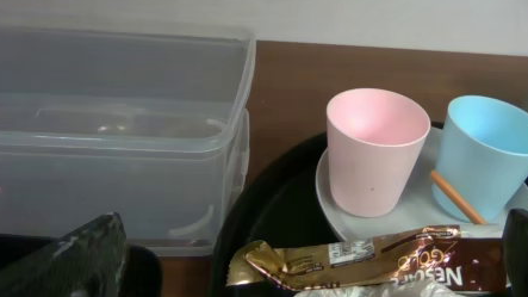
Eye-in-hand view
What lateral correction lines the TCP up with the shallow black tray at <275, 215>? 33 mm to the left
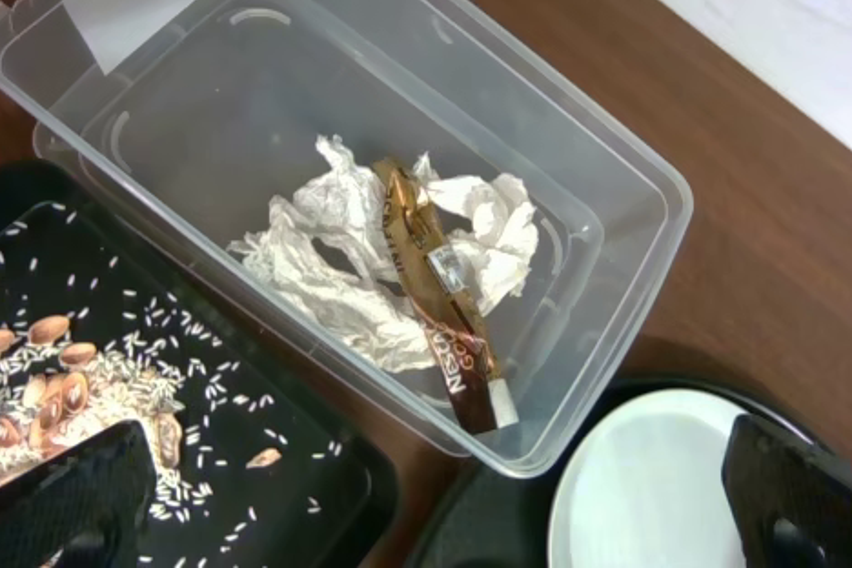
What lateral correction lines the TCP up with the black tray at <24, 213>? 234 mm to the left
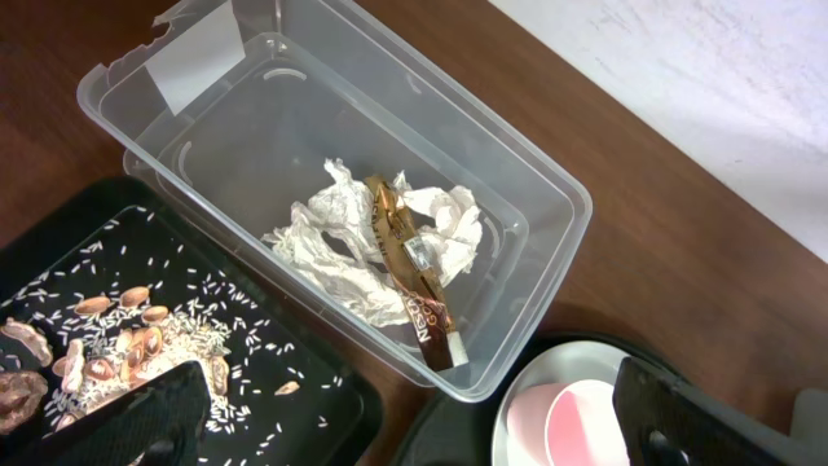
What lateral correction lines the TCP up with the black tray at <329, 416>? 67 mm to the left
